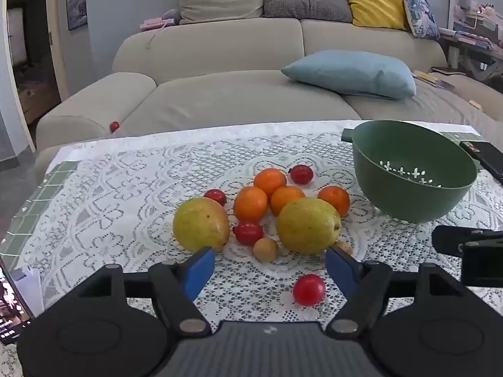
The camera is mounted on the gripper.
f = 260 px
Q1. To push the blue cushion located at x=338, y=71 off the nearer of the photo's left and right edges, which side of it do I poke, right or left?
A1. left

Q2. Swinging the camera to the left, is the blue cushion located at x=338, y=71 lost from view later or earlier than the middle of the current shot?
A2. earlier

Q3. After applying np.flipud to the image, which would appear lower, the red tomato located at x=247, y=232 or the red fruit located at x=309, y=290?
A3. the red tomato

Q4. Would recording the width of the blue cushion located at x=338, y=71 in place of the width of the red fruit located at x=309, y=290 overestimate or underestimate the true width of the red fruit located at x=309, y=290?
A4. overestimate

